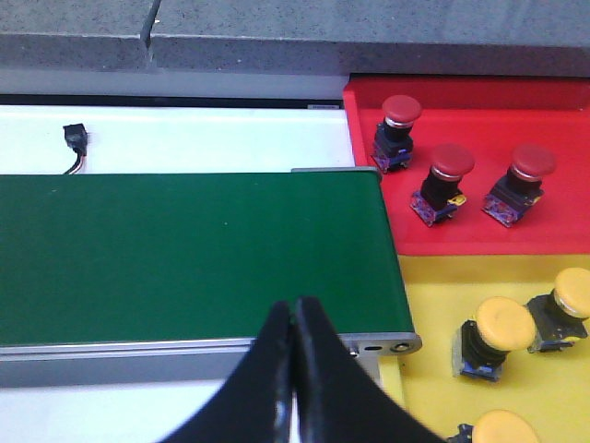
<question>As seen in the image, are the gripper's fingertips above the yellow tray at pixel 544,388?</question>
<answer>yes</answer>
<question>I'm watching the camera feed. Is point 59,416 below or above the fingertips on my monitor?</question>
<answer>below</answer>
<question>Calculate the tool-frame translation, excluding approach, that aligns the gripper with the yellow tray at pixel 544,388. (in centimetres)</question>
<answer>right: 18.7, then down: 17.7</answer>
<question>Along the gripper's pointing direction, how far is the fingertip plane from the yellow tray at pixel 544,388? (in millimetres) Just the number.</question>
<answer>182</answer>
